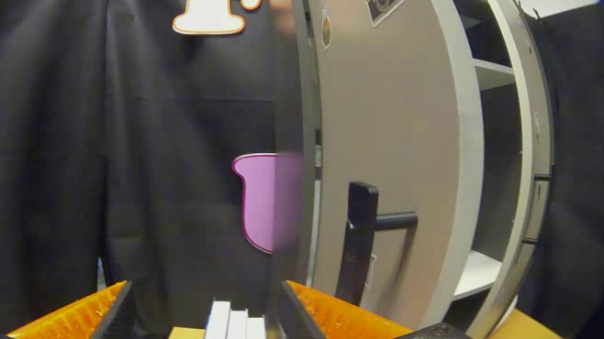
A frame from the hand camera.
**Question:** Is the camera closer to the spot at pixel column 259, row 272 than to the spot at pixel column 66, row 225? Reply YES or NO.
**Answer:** NO.

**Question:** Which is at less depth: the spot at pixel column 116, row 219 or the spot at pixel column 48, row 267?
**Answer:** I'd say the spot at pixel column 48, row 267.

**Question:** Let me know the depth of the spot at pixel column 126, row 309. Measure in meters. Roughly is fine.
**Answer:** 0.11 metres from the camera.

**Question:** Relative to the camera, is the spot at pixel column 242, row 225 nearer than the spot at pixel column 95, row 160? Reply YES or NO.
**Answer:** NO.

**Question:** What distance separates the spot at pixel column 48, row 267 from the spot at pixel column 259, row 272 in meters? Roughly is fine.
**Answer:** Approximately 0.53 metres.

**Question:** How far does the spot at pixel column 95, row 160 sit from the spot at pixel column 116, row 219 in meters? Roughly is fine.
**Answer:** Somewhere around 0.17 metres.

